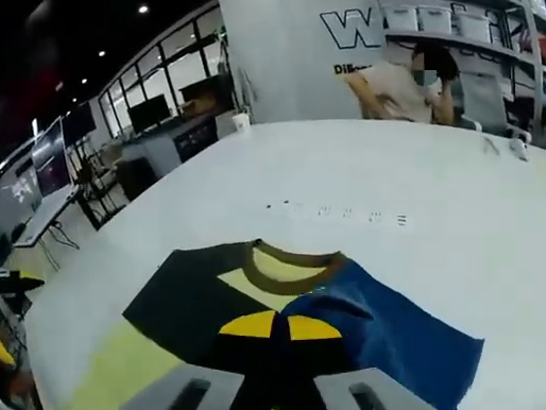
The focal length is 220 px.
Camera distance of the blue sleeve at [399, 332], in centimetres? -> 16.7cm
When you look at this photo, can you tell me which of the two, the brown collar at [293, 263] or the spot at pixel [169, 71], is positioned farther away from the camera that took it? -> The spot at pixel [169, 71]
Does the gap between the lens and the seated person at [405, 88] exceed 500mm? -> Yes
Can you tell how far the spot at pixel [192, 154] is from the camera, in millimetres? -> 2146mm
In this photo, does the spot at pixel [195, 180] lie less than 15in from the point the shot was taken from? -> No
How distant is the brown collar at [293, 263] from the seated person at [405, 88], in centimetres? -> 118.4cm
